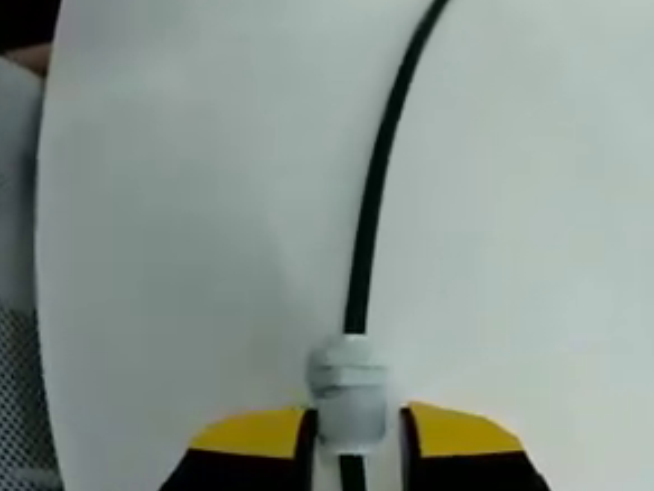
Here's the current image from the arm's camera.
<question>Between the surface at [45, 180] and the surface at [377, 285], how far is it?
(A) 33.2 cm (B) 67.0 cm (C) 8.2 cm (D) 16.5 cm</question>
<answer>D</answer>
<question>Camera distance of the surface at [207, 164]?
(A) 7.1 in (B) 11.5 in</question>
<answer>A</answer>
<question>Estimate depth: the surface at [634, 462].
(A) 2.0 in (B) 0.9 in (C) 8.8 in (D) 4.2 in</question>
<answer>D</answer>
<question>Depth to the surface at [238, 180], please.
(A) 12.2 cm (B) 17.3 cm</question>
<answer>B</answer>
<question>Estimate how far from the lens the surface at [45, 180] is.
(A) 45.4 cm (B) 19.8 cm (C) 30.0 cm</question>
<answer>B</answer>
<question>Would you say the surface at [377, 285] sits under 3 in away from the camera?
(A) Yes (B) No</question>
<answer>B</answer>
